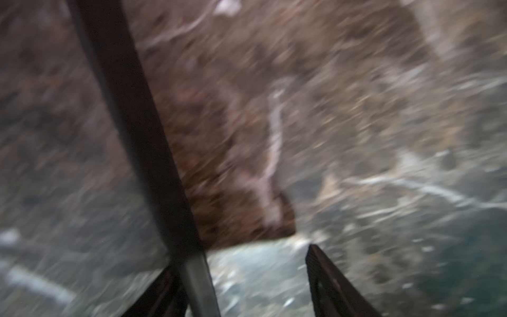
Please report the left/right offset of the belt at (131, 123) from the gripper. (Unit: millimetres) 54 millimetres to the left
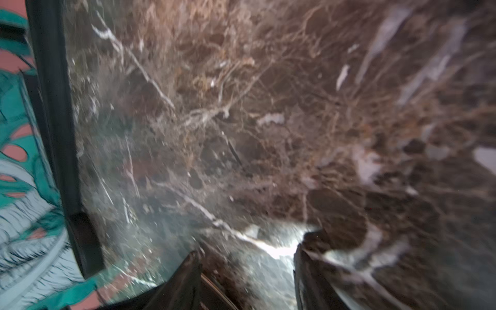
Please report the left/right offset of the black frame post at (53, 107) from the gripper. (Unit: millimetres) 339 millimetres to the left
